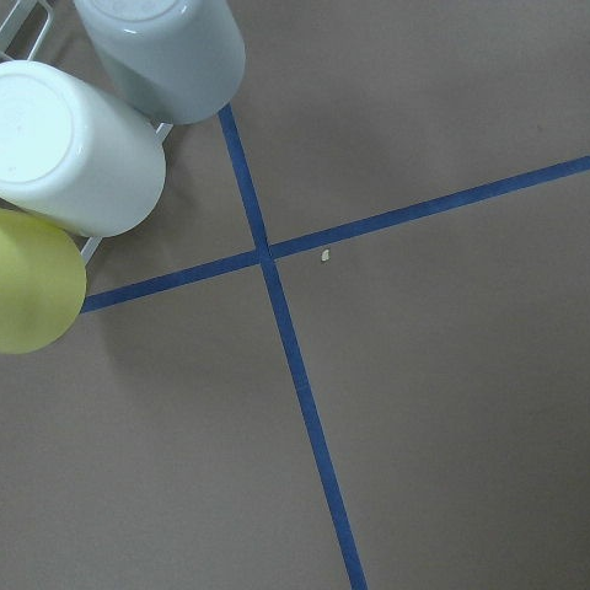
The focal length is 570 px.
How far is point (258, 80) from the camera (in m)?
0.395
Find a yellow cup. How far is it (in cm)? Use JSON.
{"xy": [12, 282], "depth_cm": 24.9}
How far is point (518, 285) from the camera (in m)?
0.389
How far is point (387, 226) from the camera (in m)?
0.391
